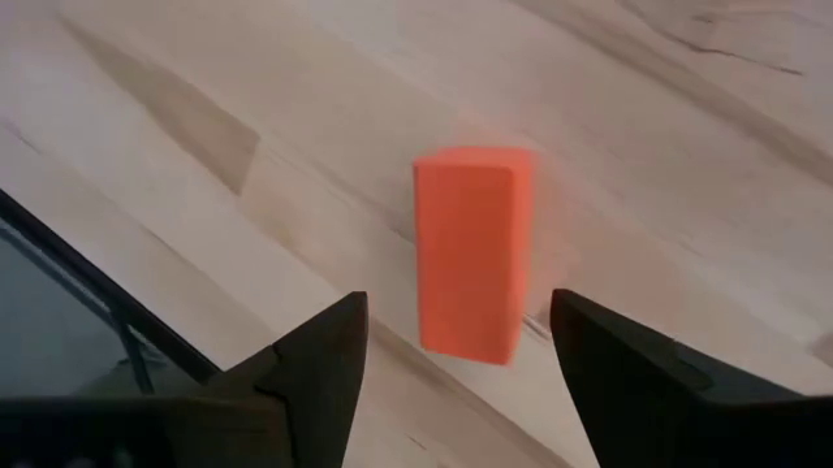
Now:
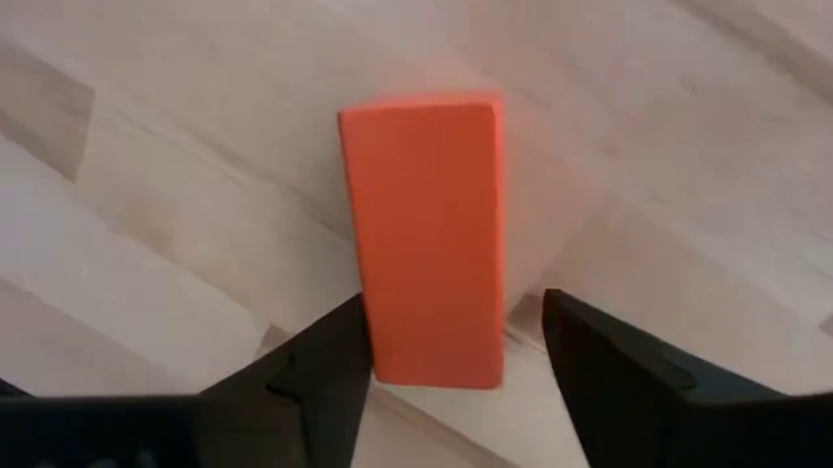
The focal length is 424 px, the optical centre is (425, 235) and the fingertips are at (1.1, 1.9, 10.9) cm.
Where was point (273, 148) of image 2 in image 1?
[370, 179]
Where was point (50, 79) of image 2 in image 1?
[233, 127]
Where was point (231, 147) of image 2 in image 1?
[343, 178]
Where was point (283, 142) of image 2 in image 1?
[377, 174]
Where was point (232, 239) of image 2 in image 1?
[336, 241]
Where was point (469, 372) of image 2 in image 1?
[486, 350]
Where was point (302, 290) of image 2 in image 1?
[378, 280]
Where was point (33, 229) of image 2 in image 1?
[208, 227]
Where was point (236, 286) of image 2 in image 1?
[333, 274]
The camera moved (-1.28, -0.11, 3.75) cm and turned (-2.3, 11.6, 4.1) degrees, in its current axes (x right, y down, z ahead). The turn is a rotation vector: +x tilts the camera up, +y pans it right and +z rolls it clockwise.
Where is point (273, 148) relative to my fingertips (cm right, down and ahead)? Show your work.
Match in image 1: (370, 179)
Lens distortion: small
Without the rotation = (370, 179) rotated by (2.3, -11.6, -4.1) degrees = (274, 166)
Disparity in y = 166 - 148 = 18 px
Pixels from centre = 166 - 235 = -69 px
Depth = (focal length · move down - pixels from centre · move ahead) / disparity = (424 · (-0.11) - (-69) · 3.75) / 18 = (-46.64 - (-258.75)) / 18 = 212.11 / 18 = 11.8 cm
Right of the camera = (x - centre x) · depth / focal length = (273 - 425) · 11.8 / 424 = -4.2 cm
Down from the camera = (y - centre y) · depth / focal length = (148 - 235) · 11.8 / 424 = -2.4 cm
Offset = (right, down, depth) - fingertips = (-4.2, -2.4, 11.8) - (1.1, 1.9, 10.9) = (-5.3, -4.3, 0.9) cm
Between the fingers? no
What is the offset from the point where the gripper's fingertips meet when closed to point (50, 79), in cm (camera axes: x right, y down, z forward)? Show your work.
Match in image 1: (233, 127)
Lens distortion: small
Without the rotation = (233, 127) rotated by (2.3, -11.6, -4.1) degrees = (105, 113)
Disparity in x = 105 - 50 = 55 px
Pixels from centre = 105 - 425 = -320 px
Depth = (focal length · move right - pixels from centre · move ahead) / disparity = (424 · (-1.28) - (-320) · 3.75) / 55 = (-542.72 - (-1200)) / 55 = 657.28 / 55 = 12.0 cm
Right of the camera ≈ -10.8 cm
Down from the camera ≈ -4.4 cm
Offset = (right, down, depth) - fingertips = (-10.8, -4.4, 12.0) - (1.1, 1.9, 10.9) = (-11.9, -6.3, 1.1) cm
Between the fingers? no
